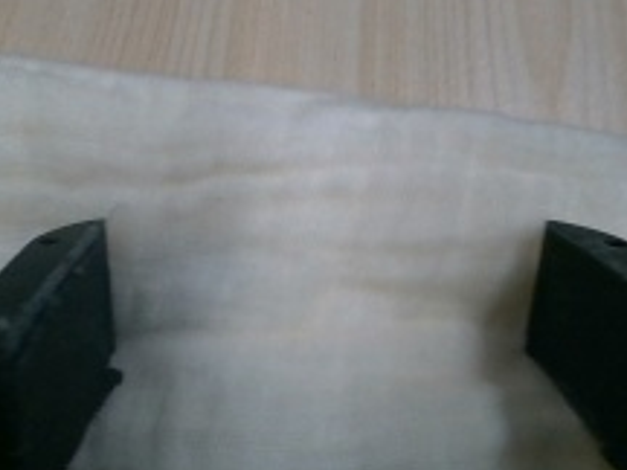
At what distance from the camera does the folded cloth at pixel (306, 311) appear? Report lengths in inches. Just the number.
4.4

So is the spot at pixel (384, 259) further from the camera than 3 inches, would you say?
yes

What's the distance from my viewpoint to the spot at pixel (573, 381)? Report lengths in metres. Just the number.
0.087

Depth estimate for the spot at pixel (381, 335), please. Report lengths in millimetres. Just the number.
112

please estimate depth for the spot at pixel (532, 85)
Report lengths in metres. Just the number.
0.135

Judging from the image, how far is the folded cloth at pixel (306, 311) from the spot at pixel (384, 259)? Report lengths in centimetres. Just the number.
1.8

